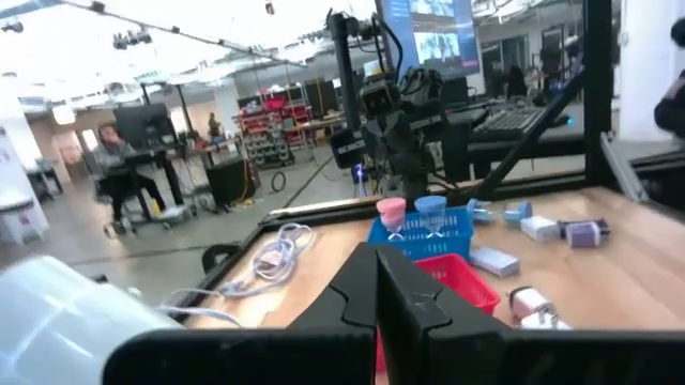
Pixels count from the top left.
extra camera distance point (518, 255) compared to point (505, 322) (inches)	5
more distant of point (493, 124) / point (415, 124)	point (493, 124)
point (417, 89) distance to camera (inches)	30
